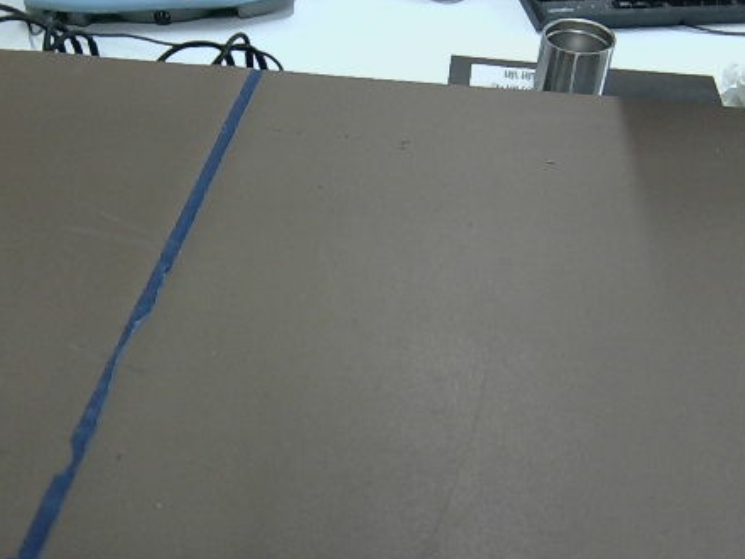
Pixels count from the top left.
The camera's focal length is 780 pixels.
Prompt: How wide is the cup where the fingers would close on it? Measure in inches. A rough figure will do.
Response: 2 inches

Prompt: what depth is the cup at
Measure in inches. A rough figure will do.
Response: 24 inches

